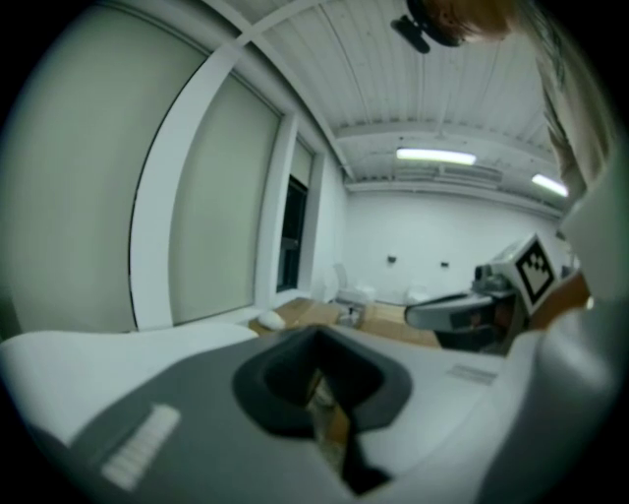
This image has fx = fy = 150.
I'm wondering how far the surface at 429,270 is from the surface at 325,209. (in meters) Reply in plain English. About 2.41 meters.
is the surface at 263,299 behind the surface at 325,209 depth-wise
(yes/no) no
Is the surface at 426,312 farther from the camera than the surface at 429,270? (yes/no) no
